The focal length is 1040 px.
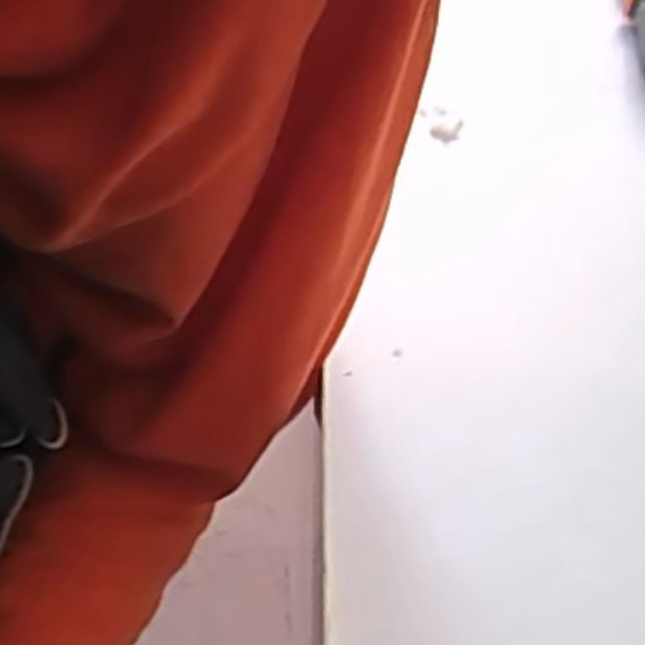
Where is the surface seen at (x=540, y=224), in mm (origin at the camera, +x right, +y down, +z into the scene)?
(245, -110, 1212)

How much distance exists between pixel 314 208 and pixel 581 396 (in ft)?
2.850

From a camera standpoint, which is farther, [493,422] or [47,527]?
[493,422]

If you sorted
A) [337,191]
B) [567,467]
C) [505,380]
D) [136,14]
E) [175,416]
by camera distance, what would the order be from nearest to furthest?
1. [136,14]
2. [337,191]
3. [175,416]
4. [567,467]
5. [505,380]

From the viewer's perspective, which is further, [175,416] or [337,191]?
[175,416]

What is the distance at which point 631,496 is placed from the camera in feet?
3.160

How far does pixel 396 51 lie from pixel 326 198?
0.039 metres

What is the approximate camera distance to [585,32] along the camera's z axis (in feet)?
3.896

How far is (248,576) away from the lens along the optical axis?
2.052 ft

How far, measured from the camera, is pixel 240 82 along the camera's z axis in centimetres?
23.5

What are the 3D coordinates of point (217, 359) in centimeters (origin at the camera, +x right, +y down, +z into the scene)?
(-3.0, 1.1, 29.3)

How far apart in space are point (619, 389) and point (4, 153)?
904mm

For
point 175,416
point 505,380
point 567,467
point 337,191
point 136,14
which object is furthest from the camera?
point 505,380

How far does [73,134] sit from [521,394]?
0.959 meters

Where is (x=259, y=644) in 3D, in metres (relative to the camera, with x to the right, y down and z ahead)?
(-0.037, 0.187, 0.594)

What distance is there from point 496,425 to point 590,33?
0.442m

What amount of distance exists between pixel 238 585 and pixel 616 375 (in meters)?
0.573

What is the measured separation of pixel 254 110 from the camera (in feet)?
0.793

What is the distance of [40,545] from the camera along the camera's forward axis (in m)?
0.315

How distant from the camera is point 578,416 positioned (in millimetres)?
1073

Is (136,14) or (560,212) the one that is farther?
(560,212)

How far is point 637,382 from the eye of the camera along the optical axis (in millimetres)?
1040

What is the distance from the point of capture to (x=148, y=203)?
0.828 ft
